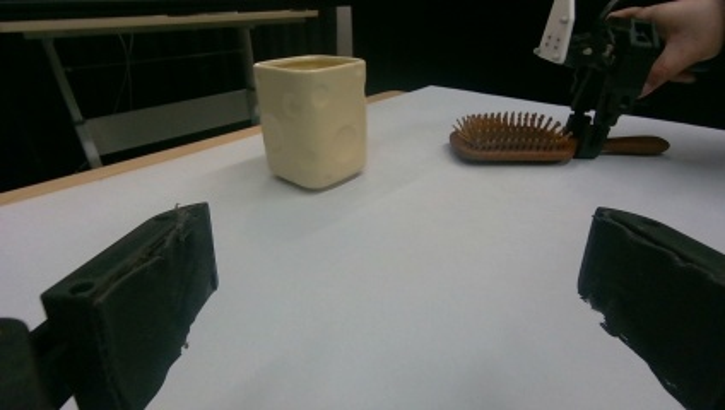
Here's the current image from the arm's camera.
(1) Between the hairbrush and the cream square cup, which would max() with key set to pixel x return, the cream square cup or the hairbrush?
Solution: the hairbrush
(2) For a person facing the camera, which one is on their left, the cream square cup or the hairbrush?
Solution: the hairbrush
